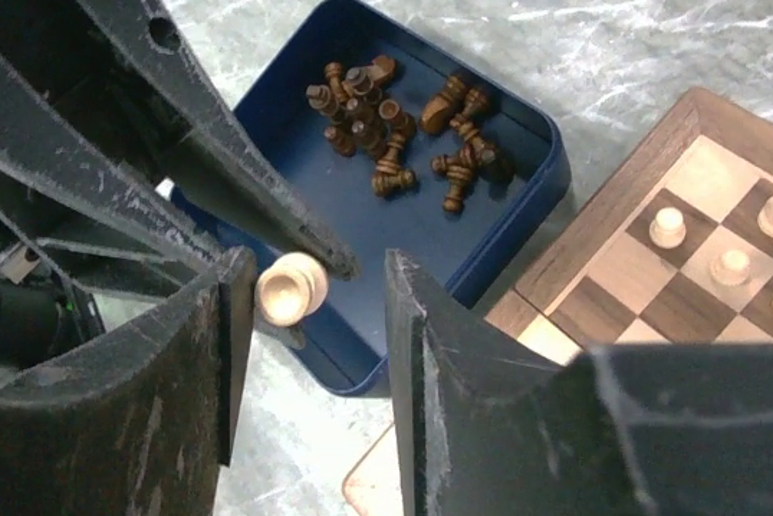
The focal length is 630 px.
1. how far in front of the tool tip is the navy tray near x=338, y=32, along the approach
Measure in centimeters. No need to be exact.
roughly 27 cm
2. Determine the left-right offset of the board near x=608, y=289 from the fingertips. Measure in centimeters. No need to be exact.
14 cm to the right
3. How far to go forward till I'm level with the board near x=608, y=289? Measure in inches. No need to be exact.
roughly 3 in
